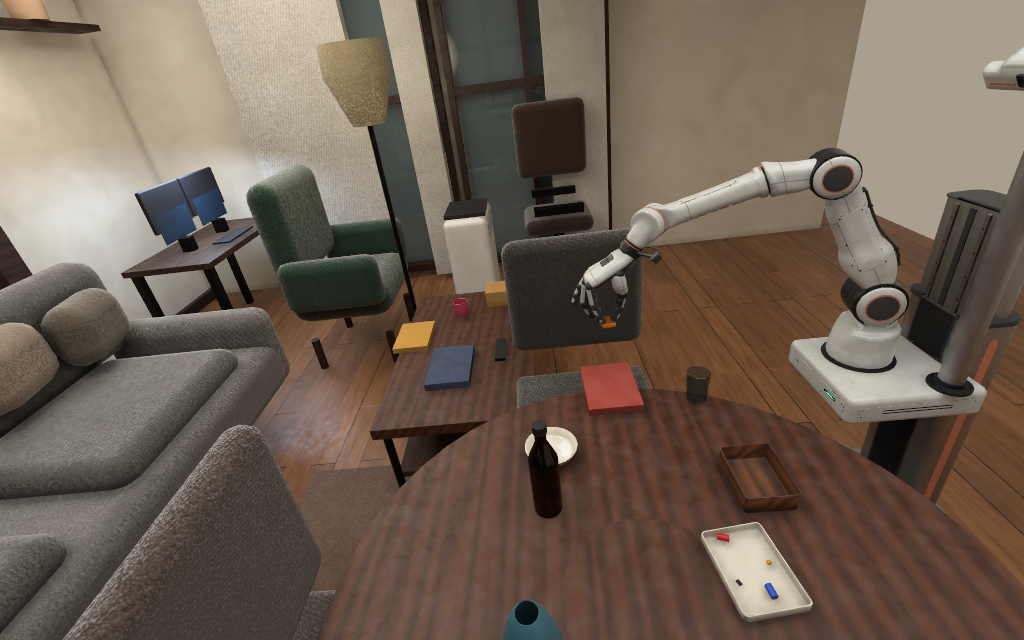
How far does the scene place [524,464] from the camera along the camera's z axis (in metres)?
1.263

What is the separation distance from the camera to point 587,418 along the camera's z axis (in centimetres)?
139.0

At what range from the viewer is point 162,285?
4.069 meters

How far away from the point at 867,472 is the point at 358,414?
236.9 centimetres

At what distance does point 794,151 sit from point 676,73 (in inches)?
48.72

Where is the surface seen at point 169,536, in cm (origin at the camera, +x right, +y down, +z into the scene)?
(-52.0, 32.9, 72.2)

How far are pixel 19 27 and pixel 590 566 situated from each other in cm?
441.0

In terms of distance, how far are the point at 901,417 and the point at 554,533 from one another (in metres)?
0.902

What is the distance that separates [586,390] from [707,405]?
350mm

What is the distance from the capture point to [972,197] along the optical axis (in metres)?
1.135

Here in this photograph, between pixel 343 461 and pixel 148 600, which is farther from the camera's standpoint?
pixel 343 461

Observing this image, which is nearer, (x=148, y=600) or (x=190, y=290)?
(x=148, y=600)

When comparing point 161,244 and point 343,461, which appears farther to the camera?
point 161,244

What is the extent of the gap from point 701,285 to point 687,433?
258.5cm

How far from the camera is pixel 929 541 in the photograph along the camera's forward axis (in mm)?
955

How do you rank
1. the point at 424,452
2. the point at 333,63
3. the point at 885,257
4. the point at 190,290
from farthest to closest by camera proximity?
1. the point at 190,290
2. the point at 333,63
3. the point at 424,452
4. the point at 885,257

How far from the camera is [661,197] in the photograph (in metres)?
4.193

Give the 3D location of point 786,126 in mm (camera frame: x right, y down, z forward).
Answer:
(2258, -1591, 3907)

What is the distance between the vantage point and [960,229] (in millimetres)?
1147

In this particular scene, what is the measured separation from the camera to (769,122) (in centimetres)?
389.3

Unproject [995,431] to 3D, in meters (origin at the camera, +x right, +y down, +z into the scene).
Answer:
(2.130, 0.491, 2.092)

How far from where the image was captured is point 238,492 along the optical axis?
855mm

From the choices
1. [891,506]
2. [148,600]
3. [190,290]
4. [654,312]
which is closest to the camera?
[148,600]
